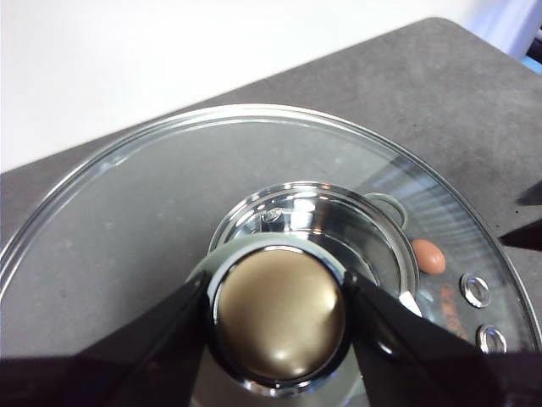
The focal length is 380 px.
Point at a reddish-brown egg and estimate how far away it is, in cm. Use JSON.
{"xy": [429, 256], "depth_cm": 53.6}
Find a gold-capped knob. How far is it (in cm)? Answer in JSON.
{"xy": [281, 304], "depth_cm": 10.4}
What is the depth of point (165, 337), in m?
0.087
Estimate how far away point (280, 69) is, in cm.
85.1
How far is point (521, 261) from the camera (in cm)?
60.1
